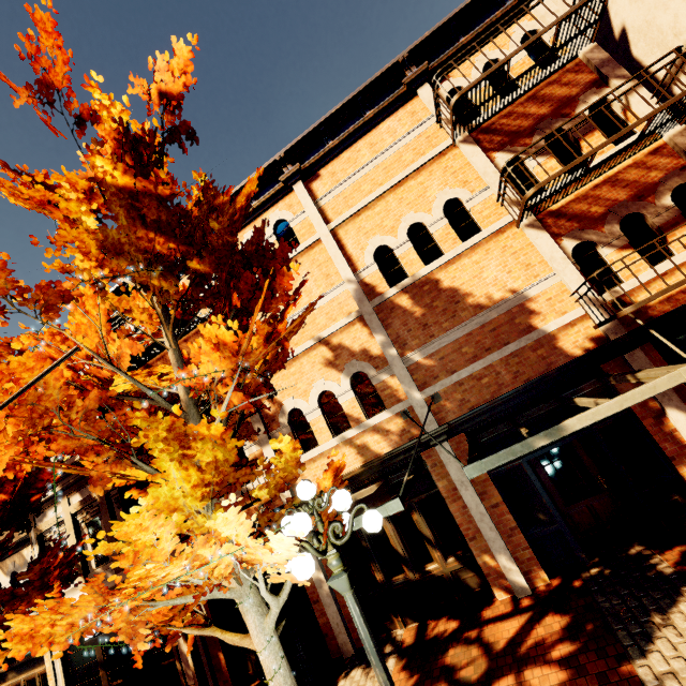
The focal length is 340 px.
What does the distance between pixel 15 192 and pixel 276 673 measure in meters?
8.19

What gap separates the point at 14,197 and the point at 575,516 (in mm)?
12675

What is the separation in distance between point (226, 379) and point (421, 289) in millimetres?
5334

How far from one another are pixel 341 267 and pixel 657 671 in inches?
330

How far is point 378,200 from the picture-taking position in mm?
8875

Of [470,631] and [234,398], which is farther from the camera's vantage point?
[470,631]

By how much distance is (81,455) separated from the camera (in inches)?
161

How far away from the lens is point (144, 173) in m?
4.75

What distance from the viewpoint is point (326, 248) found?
9047 mm

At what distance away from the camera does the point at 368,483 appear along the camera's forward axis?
320 inches

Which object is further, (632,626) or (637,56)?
(637,56)

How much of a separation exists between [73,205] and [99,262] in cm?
75

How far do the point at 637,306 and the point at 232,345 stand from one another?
6.26 metres

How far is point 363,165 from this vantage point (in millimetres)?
9125

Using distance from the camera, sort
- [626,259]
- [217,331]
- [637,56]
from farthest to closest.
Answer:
[637,56] → [626,259] → [217,331]

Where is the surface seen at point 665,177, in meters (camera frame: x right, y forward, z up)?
(6.34, 6.75, 3.26)

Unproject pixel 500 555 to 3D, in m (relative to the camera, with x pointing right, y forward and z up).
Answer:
(3.10, 6.76, -4.19)

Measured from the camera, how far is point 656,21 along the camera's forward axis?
7.56 m

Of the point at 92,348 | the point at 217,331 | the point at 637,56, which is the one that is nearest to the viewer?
the point at 217,331

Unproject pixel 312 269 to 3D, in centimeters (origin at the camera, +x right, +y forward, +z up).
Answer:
(-83, 929, 199)

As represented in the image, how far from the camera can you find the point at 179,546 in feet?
11.8

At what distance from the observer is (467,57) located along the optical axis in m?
7.08
